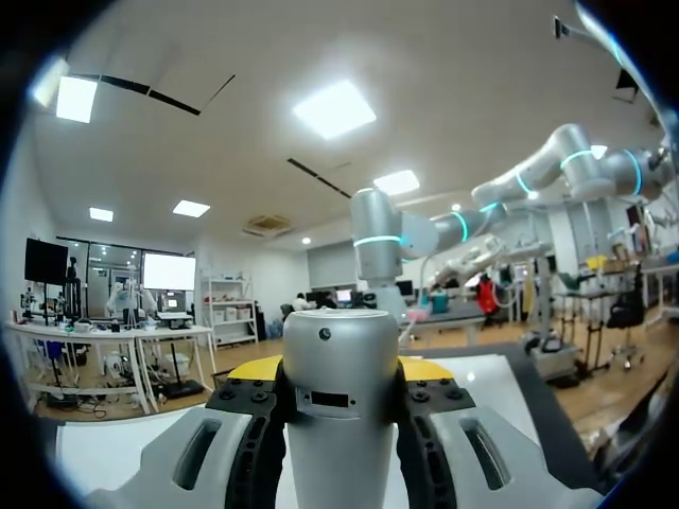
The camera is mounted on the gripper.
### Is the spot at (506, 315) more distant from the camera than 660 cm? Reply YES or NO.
NO

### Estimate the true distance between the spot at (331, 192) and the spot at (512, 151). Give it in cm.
292.2 cm

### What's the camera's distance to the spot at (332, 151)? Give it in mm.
2436 mm

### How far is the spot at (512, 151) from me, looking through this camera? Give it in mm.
2208 mm

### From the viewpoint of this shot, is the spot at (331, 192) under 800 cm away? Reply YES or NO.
YES

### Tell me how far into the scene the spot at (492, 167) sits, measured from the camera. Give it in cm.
271.0 cm

